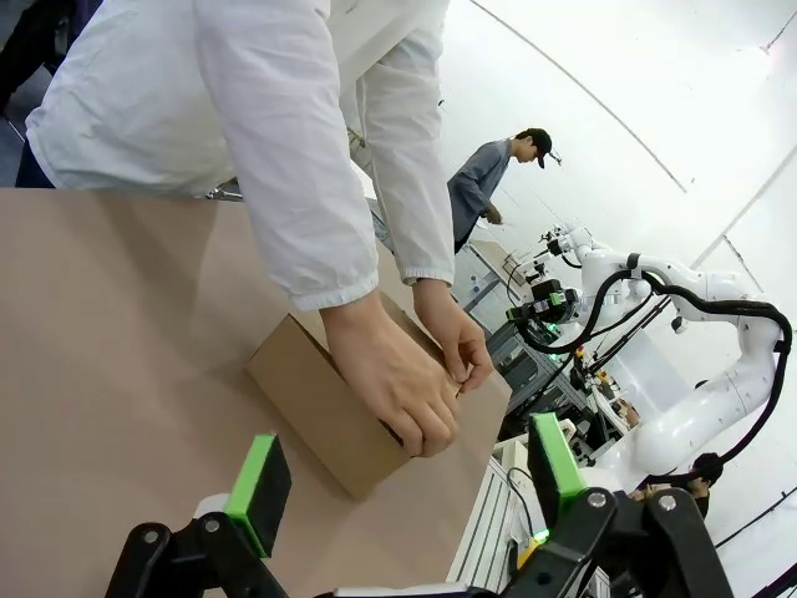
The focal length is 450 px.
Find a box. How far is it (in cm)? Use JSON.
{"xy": [292, 366], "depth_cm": 42.9}
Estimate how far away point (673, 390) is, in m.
2.233
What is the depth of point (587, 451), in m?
2.615
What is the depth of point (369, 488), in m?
0.423
